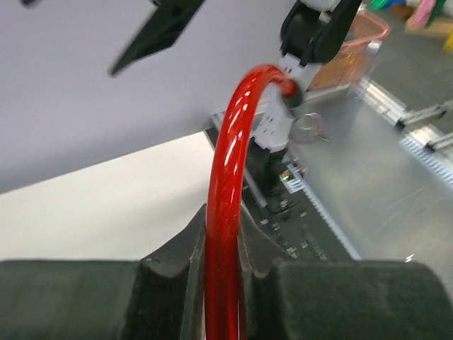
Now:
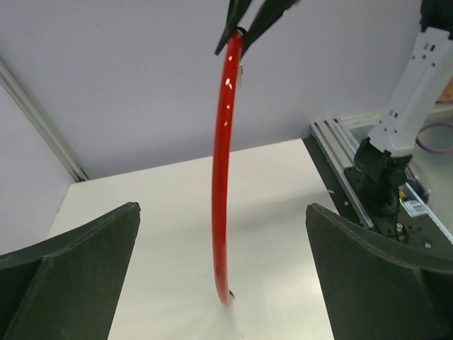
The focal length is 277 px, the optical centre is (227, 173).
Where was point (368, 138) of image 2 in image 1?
[253, 137]
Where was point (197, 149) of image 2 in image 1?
[104, 151]
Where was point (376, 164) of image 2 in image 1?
[262, 158]
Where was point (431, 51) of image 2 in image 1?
[288, 73]
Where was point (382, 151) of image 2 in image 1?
[264, 148]
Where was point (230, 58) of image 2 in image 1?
moved
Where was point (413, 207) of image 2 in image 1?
[293, 185]
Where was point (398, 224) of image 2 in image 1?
[283, 201]
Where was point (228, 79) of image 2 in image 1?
moved
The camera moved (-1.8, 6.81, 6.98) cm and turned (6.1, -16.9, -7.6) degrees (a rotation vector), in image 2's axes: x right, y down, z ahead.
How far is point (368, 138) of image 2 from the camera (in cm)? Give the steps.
Match in image 1: (253, 137)
Lens distortion: small
Without the rotation = (253, 137) rotated by (-6.1, 16.9, 7.6) degrees = (343, 175)
Disparity in y = 175 - 138 = 37 px
Pixels from centre = 175 - 173 = 2 px
Depth = (focal length * move down - pixels from centre * move ahead) / disparity = (277 * 6.81 - 2 * 6.98) / 37 = (1886.37 - 13.96) / 37 = 1872.41 / 37 = 50.6 cm
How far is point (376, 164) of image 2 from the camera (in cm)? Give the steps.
Match in image 1: (262, 158)
Lens distortion: small
Without the rotation = (262, 158) rotated by (-6.1, 16.9, 7.6) degrees = (351, 199)
Disparity in y = 199 - 164 = 35 px
Pixels from centre = 199 - 173 = 26 px
Depth = (focal length * move down - pixels from centre * move ahead) / disparity = (277 * 6.81 - 26 * 6.98) / 35 = (1886.37 - 181.48) / 35 = 1704.89 / 35 = 48.7 cm
